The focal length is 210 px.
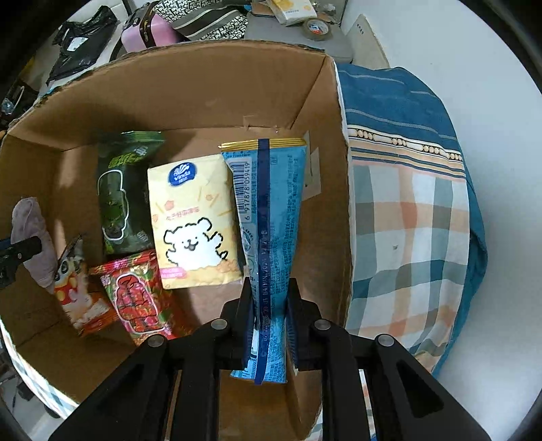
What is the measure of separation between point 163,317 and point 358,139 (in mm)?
246

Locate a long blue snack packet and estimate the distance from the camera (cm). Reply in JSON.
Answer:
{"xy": [271, 210], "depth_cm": 9.0}

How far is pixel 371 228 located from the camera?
191mm

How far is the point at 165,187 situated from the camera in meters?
0.133

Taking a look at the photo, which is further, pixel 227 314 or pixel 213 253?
pixel 213 253

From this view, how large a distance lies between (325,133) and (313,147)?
20mm

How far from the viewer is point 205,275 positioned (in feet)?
0.459

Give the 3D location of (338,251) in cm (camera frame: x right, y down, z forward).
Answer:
(3.3, 1.1, 9.6)

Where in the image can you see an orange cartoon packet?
(76,295)

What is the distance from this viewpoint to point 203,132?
0.176 metres

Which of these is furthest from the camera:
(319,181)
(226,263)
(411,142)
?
(411,142)

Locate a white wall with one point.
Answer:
[474, 84]

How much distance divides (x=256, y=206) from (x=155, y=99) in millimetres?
127

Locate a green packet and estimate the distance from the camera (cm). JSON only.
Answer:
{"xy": [122, 196], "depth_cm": 13.5}

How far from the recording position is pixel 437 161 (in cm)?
19.3

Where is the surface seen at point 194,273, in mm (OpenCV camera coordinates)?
(-52, 31, 139)

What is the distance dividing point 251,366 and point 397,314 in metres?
0.201

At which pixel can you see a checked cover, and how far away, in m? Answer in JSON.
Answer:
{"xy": [410, 231], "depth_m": 0.200}

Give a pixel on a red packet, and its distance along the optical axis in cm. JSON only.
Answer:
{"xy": [135, 299], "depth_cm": 14.5}

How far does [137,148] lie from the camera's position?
0.454 ft

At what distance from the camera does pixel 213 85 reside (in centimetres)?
11.7

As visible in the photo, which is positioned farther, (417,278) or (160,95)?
(417,278)

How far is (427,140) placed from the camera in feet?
0.626
